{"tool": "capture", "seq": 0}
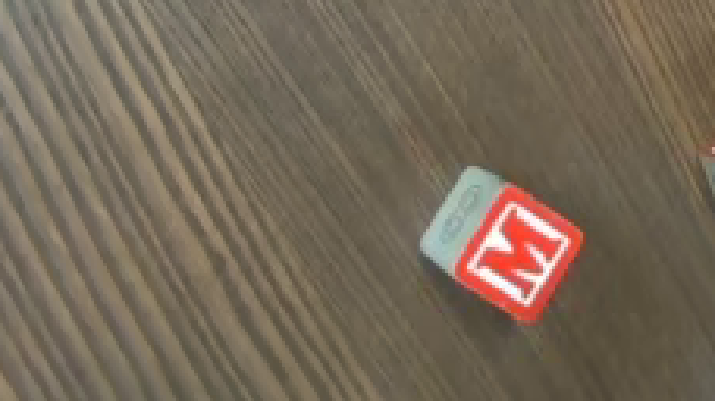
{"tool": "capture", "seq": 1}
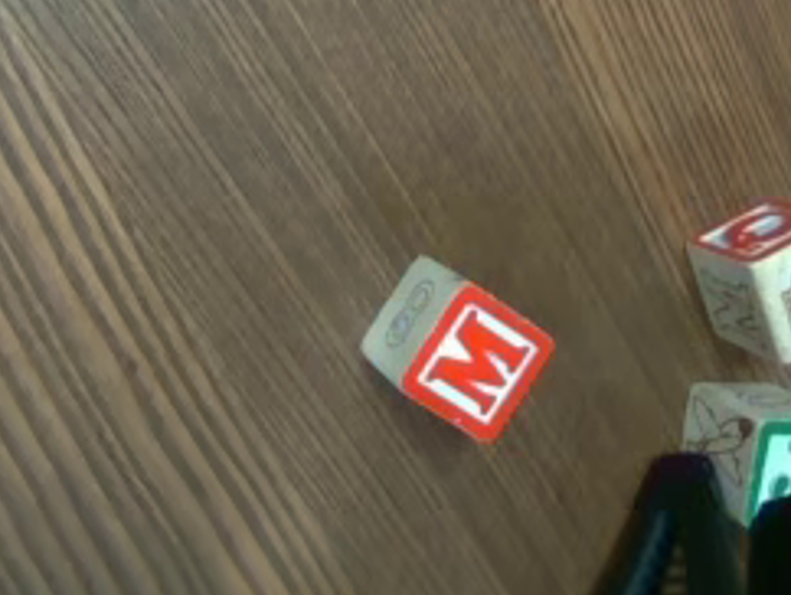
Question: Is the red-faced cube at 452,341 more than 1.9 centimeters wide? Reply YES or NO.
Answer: YES

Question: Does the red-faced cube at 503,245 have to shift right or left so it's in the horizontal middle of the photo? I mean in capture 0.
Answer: left

